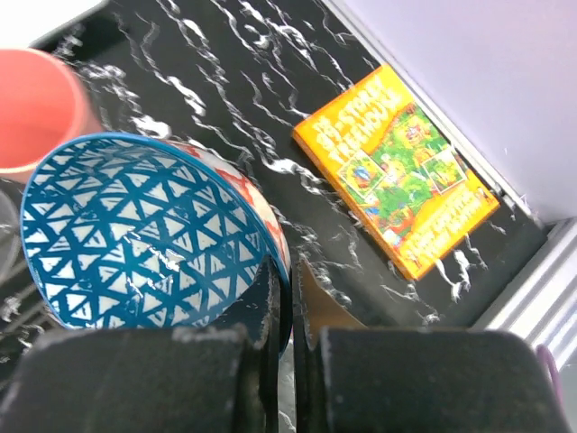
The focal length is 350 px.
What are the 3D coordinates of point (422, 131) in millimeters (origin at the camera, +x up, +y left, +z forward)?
(97, -142, 383)

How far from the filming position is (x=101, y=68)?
36.9cm

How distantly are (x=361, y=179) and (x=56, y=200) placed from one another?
27.7 cm

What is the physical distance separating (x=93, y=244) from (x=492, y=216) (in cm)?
40.5

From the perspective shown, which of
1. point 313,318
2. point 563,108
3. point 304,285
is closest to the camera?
point 313,318

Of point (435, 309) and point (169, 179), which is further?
point (435, 309)

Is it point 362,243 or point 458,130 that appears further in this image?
point 458,130

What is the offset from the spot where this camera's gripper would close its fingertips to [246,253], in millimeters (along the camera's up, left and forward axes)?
(4, 20, 18)

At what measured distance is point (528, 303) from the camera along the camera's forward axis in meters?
0.391

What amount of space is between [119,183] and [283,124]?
257mm

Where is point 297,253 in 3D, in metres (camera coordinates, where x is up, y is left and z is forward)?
(-0.034, -0.006, 0.363)

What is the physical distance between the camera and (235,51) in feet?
1.301

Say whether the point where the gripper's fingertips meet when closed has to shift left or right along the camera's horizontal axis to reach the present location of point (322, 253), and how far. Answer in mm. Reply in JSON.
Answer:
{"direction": "right", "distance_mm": 33}

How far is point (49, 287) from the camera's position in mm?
157

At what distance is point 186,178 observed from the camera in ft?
0.519

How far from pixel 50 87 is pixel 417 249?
349 mm

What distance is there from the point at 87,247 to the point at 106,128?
23.9 cm

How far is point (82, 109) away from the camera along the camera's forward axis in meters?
0.232

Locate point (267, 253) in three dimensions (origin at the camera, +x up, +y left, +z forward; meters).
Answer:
(-0.014, 0.011, 0.156)

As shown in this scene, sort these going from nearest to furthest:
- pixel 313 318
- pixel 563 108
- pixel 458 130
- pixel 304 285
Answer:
pixel 313 318
pixel 304 285
pixel 563 108
pixel 458 130

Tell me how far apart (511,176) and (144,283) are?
45.4cm

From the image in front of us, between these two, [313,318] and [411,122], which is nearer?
[313,318]

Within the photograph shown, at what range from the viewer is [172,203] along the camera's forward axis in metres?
0.167

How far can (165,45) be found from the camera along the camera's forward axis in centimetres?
38.5

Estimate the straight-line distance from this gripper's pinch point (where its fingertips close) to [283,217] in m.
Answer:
0.221

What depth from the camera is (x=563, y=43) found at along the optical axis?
1.030 feet

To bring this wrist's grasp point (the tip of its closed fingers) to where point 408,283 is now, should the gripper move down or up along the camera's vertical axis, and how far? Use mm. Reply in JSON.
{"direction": "down", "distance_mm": 48}
